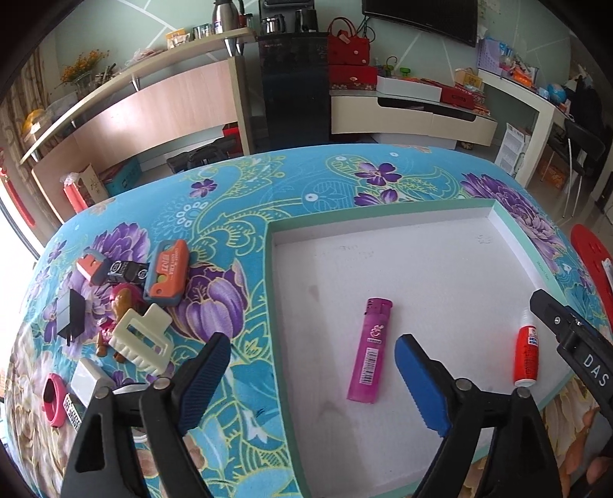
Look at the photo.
Please report the distance between the lens and the orange box at (169,274). Give it in millimetres. A rough figure will do. Answer in JSON.
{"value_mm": 194}
Say the depth of the spot at (161,363). Give it in millimetres. A rough figure will do. Answer in JSON.
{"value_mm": 141}
From this vantage point, how far off is the pink lighter at (370,351), in millimetres? A rough figure will do. Answer in JSON.
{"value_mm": 152}
What's nearer the camera in this picture, the spot at (419,195) or the small figurine at (121,303)? Answer in JSON.
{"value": "small figurine at (121,303)"}
The spot at (482,238) is it farther from camera than the spot at (220,420)? Answer in JSON.
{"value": true}
Estimate how far from the lens the spot at (145,354) is. Give it in millimetres. A rough figure will do. Answer in JSON.
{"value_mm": 134}
Let me know the depth of the spot at (255,359). Give it in millimetres. A rough figure will do. Answer in JSON.
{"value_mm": 165}
Measure how far the small figurine at (121,303) and the orange box at (169,274) are from each other. Give it in millimetres. A rough figure will do. Answer in JSON.
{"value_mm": 56}
